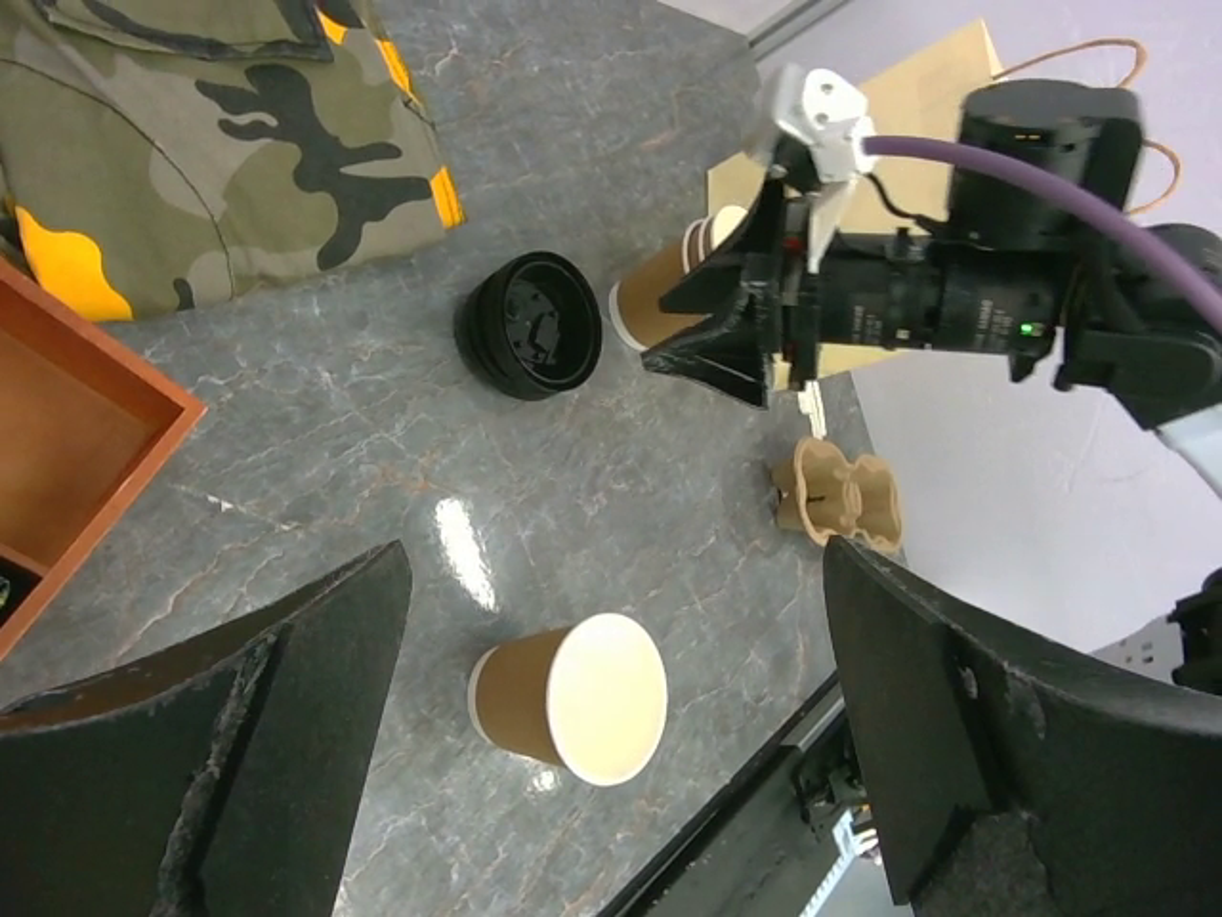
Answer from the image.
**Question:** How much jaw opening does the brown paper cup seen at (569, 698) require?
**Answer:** 10.8 cm

